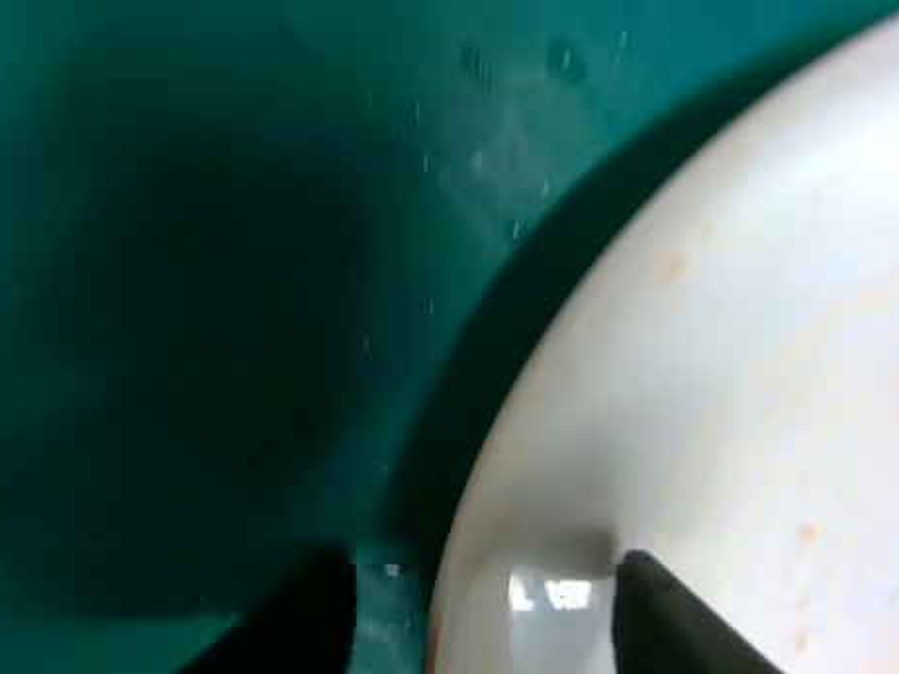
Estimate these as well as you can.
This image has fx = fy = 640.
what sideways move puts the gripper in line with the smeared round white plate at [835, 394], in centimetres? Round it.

6 centimetres right.

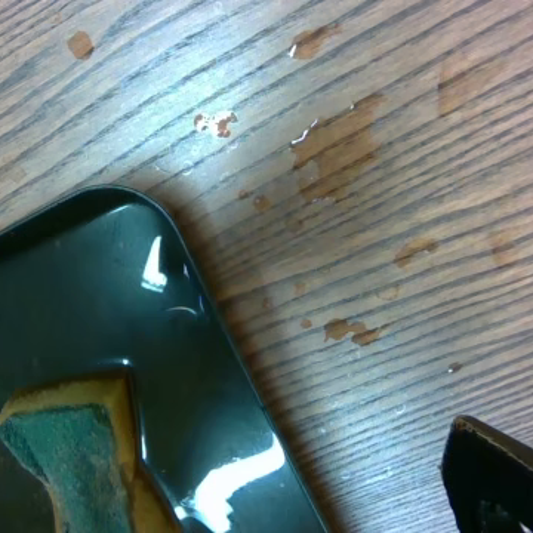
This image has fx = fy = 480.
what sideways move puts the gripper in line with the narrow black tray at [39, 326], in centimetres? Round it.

8 centimetres left.

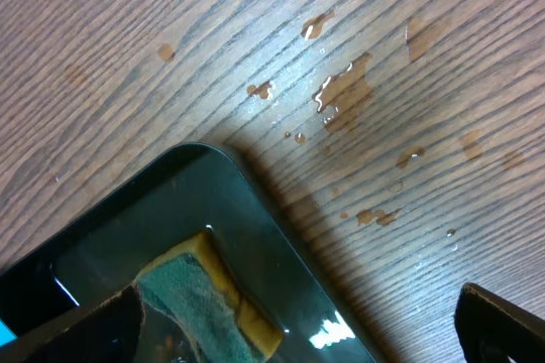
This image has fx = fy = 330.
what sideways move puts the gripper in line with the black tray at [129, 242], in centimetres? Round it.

12 centimetres left.

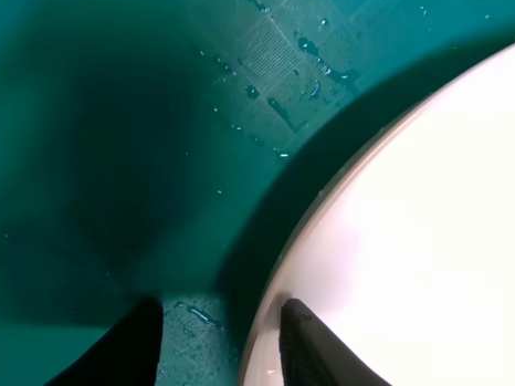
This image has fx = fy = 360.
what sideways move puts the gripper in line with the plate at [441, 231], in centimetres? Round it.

6 centimetres right.

